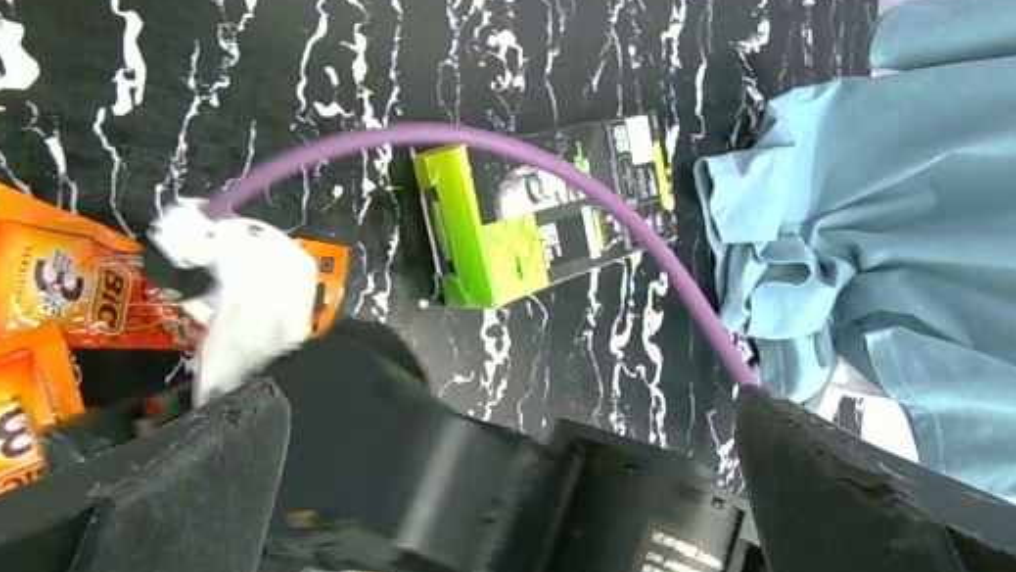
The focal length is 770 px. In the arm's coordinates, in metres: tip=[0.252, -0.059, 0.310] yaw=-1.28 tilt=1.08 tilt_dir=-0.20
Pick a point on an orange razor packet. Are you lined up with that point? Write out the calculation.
Orange razor packet: pixel (34, 263)
Going straight down, the gripper lands at: (366, 375)
Gap right in the image ≈ -0.042 m
Gap up in the image ≈ 0.035 m
Image right, in the arm's axes = (cos(yaw), sin(yaw)) = (cos(-1.28), sin(-1.28)) = (0.287, -0.958)
Image up, in the arm's axes = (-sin(yaw), cos(yaw)) = (0.958, 0.287)
Move = gap right × image right + gap up × image up = -0.042 × (0.287, -0.958) + 0.035 × (0.958, 0.287) = (0.021, 0.050) m
Target = tip + move = (0.252, -0.059) + (0.021, 0.050) = (0.273, -0.009) m
Distance to move = √(0.021² + 0.050²) = 0.054 m
Lined up (within 0.02 m)? 0.054 ≥ 0.02, so no
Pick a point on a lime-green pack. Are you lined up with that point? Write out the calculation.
Lime-green pack: pixel (511, 230)
Going straight down, the gripper lands at: (366, 375)
Gap right in the image ≈ 0.208 m
Gap up in the image ≈ 0.069 m
Image right, in the arm's axes = (cos(yaw), sin(yaw)) = (cos(-1.28), sin(-1.28)) = (0.287, -0.958)
Image up, in the arm's axes = (-sin(yaw), cos(yaw)) = (0.958, 0.287)
Move = gap right × image right + gap up × image up = 0.208 × (0.287, -0.958) + 0.069 × (0.958, 0.287) = (0.126, -0.179) m
Target = tip + move = (0.252, -0.059) + (0.126, -0.179) = (0.378, -0.238) m
Distance to move = √(0.126² + (-0.179)²) = 0.219 m
Lined up (within 0.02 m)? 0.219 ≥ 0.02, so no
